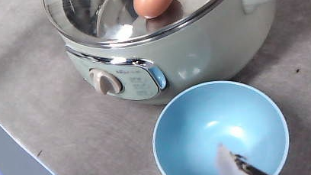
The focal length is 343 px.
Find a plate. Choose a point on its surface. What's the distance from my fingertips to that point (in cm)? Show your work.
Where the fingertips would meet: at (106, 161), depth ≈ 13.4 cm
Plate: at (192, 134), depth ≈ 37.3 cm
Ahead = object depth − fingertip depth = 37.3 − 13.4 = 23.9 cm
Right of the fingertips ≈ 9.3 cm
Down from the fingertips ≈ 1.7 cm
Distance = √(ahead² + right² + down²) = √(23.9² + 9.3² + 1.7²) = 25.7 cm
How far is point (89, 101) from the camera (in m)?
0.47
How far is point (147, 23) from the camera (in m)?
0.43
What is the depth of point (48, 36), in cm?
57.9
